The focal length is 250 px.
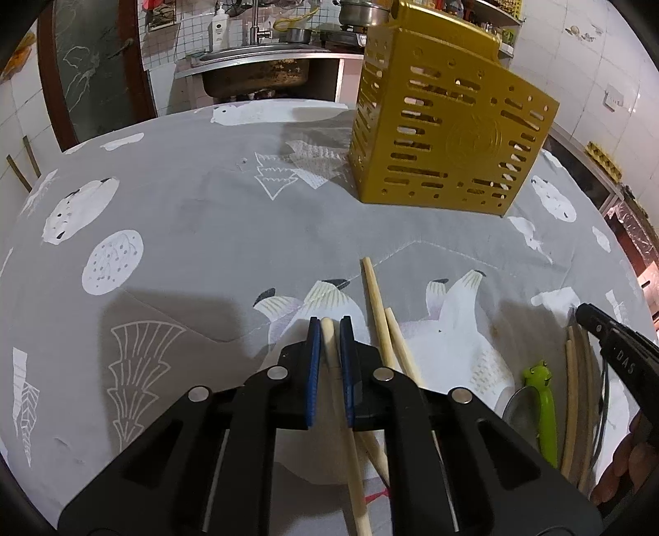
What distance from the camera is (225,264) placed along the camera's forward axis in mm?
146

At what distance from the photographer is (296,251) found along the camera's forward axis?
157 mm

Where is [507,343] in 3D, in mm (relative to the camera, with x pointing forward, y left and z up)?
(128, -114, -52)

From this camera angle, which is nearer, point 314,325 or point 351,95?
point 314,325

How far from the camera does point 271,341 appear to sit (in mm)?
123

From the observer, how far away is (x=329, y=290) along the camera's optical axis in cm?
14.3

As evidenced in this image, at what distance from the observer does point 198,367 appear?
109 mm

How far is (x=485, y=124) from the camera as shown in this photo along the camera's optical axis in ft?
0.442

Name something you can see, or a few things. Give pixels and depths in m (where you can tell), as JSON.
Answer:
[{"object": "green frog handle", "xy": [544, 396]}, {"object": "wooden chopstick", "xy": [354, 474], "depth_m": 0.085}, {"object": "yellow slotted utensil holder", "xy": [449, 136], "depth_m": 0.145}]

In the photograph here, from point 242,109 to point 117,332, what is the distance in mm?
295

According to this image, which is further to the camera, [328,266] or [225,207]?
[225,207]

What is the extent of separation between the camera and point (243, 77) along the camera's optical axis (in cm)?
72.0

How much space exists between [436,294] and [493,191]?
11.9 cm

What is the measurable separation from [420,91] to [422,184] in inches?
2.97

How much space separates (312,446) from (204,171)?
219mm

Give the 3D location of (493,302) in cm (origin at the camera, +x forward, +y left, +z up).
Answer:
(14.5, -11.1, -2.7)

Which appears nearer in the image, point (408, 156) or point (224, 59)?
point (408, 156)

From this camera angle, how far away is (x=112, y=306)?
0.383ft
